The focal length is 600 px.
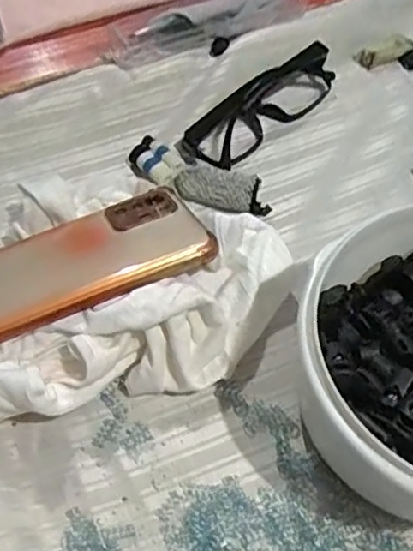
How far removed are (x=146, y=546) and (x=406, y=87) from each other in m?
0.39

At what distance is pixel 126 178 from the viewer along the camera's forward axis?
1.385 ft

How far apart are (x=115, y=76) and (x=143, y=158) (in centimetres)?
8.6

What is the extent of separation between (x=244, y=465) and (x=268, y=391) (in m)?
0.05

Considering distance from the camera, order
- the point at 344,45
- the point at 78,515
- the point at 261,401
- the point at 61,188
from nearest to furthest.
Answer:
1. the point at 78,515
2. the point at 261,401
3. the point at 61,188
4. the point at 344,45

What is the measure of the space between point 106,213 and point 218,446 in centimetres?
15.5

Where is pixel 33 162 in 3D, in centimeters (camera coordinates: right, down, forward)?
(-12.5, -7.8, 43.4)

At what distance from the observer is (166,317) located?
31.6 cm

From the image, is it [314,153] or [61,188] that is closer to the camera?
[61,188]

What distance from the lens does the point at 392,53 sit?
514mm

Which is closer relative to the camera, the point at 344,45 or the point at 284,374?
the point at 284,374

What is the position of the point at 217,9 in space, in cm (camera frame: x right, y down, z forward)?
(0.5, -20.0, 50.2)

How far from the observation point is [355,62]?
51.1 cm

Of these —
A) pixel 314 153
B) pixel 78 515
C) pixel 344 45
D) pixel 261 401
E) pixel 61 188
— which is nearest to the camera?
pixel 78 515

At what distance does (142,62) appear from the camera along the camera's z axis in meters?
0.48

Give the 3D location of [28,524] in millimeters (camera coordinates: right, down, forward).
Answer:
(-91, 128, 281)

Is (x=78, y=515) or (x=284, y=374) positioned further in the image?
(x=284, y=374)

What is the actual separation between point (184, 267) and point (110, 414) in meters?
0.09

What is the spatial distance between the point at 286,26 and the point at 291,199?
167 millimetres

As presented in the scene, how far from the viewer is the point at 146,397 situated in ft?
1.08

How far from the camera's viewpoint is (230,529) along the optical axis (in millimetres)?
289

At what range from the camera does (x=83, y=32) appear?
20.96 inches

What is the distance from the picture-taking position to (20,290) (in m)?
0.32
